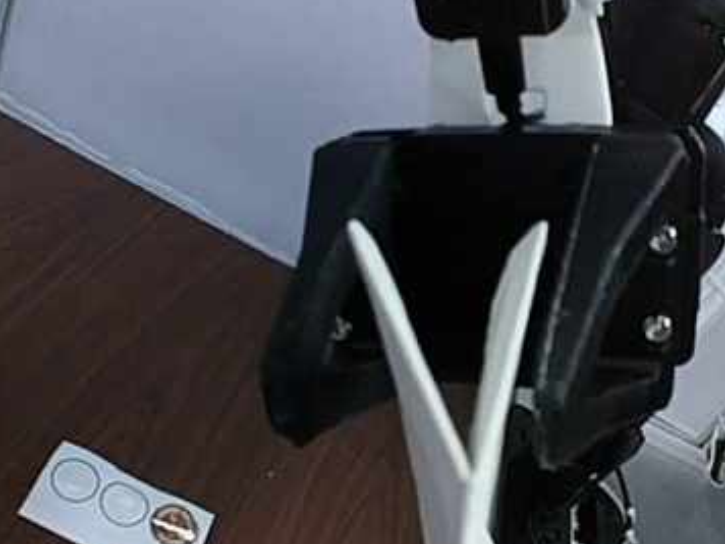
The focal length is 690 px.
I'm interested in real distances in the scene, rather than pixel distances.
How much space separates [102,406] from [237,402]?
10.8 centimetres

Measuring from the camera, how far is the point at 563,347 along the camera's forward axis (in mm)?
102

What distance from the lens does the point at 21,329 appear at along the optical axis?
494 mm

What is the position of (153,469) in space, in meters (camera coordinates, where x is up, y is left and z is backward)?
(-0.133, 0.146, -0.446)

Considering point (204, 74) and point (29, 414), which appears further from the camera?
point (204, 74)

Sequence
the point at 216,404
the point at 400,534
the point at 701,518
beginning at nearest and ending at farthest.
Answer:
the point at 400,534
the point at 216,404
the point at 701,518

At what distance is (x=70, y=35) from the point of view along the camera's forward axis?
734 millimetres

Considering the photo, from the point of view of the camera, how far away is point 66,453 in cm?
42.1

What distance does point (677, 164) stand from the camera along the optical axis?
134mm

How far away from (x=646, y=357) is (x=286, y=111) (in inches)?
24.05

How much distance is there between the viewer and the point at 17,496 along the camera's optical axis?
1.254 feet

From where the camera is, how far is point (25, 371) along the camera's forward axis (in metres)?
0.463

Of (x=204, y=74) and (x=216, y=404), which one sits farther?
(x=204, y=74)

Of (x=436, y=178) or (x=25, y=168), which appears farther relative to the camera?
(x=25, y=168)

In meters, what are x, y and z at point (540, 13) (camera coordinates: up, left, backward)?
(0.059, -0.039, -0.144)

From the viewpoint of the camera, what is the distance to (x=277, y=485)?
1.568ft

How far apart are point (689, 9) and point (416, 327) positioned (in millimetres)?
138

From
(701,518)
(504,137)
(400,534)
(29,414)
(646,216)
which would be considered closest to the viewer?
(646,216)

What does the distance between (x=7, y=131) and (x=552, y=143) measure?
28.10 inches

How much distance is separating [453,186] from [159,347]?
0.431 metres

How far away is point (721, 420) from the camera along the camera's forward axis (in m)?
0.731

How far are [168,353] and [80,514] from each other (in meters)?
0.174

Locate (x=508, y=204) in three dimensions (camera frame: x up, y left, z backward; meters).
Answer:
(0.016, -0.035, -0.161)
